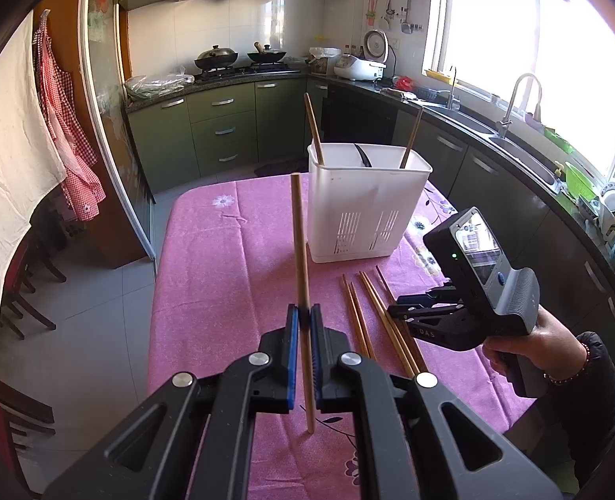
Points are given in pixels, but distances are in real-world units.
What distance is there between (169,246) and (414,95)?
4.391 feet

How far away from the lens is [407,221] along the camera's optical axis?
1.024 ft

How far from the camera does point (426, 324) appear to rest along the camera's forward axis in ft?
0.666

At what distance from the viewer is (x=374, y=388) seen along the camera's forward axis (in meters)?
0.064

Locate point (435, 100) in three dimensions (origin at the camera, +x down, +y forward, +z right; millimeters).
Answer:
(-880, 1090, 758)

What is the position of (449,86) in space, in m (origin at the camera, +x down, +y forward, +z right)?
(-1.029, 1.075, 0.903)

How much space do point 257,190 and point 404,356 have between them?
15.49 inches

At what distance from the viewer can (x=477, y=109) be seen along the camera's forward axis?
3.286 feet

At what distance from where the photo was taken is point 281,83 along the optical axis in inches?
56.20

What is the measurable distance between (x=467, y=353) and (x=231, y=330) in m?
0.317

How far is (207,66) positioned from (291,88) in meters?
0.651

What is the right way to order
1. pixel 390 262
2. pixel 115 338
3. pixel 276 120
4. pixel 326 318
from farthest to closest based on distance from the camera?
1. pixel 276 120
2. pixel 115 338
3. pixel 390 262
4. pixel 326 318

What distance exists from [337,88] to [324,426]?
1.581m

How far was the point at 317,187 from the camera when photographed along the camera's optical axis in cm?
25.6

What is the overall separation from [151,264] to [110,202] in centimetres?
46.9

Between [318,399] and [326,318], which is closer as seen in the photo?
[318,399]

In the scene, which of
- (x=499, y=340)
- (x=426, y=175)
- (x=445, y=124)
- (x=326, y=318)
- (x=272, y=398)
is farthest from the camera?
(x=445, y=124)

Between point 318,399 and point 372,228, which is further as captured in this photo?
point 372,228

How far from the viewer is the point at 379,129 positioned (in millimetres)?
1122

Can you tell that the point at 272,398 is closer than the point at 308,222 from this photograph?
Yes

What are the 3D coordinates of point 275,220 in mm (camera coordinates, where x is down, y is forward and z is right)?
(-51, 413, -54)

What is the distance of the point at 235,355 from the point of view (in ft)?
0.836

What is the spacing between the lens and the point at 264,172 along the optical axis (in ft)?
6.099
